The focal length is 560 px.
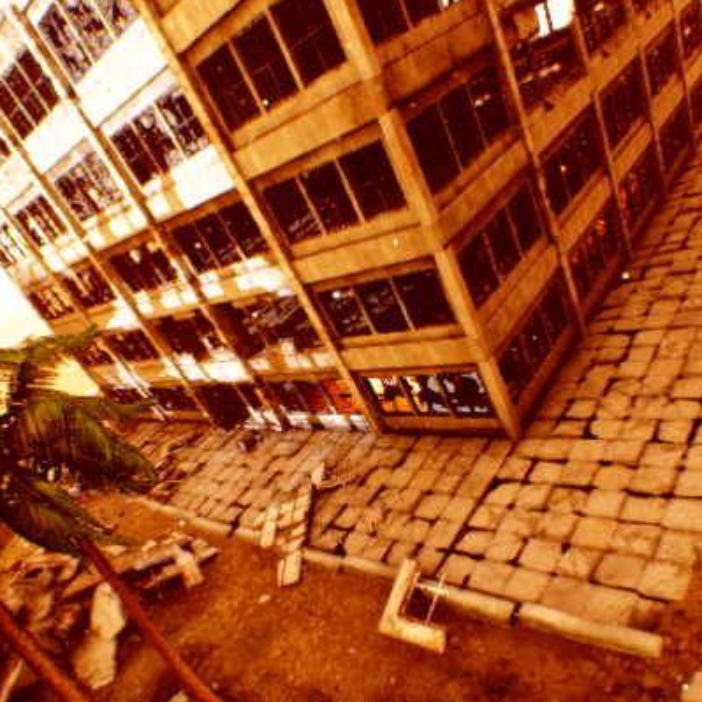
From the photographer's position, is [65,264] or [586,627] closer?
[586,627]

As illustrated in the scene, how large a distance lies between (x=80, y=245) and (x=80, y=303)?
182 inches

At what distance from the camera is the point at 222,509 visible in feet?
63.2

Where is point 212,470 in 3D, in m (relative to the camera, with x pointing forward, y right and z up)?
(22.20, -5.57, -4.88)

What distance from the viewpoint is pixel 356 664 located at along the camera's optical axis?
36.7 feet

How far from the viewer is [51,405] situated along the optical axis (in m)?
7.83

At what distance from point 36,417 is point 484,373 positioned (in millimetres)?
10193

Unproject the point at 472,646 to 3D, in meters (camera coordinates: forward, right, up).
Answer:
(10.47, 2.43, -5.92)

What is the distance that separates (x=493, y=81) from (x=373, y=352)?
7.47 meters

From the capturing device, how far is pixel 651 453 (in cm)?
1253

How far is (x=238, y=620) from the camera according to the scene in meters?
13.9

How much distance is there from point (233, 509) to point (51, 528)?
11.3m

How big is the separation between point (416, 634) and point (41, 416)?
321 inches

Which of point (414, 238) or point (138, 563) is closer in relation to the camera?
point (414, 238)

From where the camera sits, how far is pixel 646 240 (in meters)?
21.9

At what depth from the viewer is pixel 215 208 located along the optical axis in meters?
17.1

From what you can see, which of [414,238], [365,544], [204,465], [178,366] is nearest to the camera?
[414,238]

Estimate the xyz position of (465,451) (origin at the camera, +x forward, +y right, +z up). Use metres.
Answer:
(15.76, 3.27, -2.93)

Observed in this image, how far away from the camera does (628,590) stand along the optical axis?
9.85 m

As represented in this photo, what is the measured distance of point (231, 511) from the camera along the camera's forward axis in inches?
744

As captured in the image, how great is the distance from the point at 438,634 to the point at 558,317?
36.3 feet

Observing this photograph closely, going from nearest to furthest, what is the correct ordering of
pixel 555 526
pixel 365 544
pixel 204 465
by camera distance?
pixel 555 526 < pixel 365 544 < pixel 204 465

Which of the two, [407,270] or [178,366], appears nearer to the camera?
[407,270]
